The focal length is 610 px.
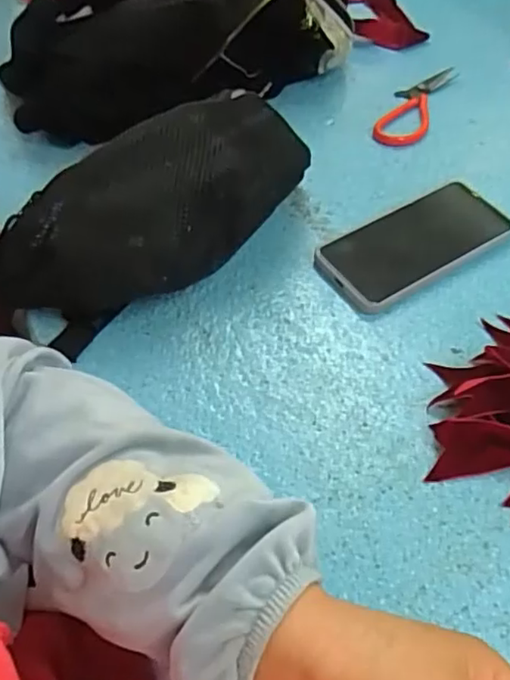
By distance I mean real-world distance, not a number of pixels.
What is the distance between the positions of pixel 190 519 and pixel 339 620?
77 millimetres

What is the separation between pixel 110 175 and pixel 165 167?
0.038 metres

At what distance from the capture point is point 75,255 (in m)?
0.440

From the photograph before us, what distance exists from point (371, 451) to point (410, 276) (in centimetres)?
14.8

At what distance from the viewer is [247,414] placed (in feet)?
1.348

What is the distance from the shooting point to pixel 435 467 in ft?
1.246

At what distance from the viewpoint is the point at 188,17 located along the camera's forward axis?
56.6 cm

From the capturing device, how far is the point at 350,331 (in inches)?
17.76

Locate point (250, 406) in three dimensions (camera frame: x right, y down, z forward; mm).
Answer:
(-2, 45, 414)

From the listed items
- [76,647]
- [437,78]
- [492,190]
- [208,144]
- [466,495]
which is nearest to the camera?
[466,495]

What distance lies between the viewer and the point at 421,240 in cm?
47.9

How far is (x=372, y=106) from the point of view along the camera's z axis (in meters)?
0.630

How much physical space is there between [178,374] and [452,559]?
0.216 metres

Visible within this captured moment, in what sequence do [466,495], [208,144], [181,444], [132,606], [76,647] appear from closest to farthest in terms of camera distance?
[132,606] → [181,444] → [466,495] → [76,647] → [208,144]

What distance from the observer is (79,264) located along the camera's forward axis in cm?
44.1

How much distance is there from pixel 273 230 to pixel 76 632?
1.110 feet

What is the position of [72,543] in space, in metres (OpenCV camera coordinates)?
(-0.082, 0.093, 0.282)

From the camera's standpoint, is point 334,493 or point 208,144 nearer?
point 334,493

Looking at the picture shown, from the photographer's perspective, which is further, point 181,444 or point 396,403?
point 396,403

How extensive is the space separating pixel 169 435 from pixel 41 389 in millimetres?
70

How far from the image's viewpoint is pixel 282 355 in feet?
1.443

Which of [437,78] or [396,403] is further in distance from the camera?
[437,78]

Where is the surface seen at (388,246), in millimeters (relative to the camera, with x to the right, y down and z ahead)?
(106, -73, 474)
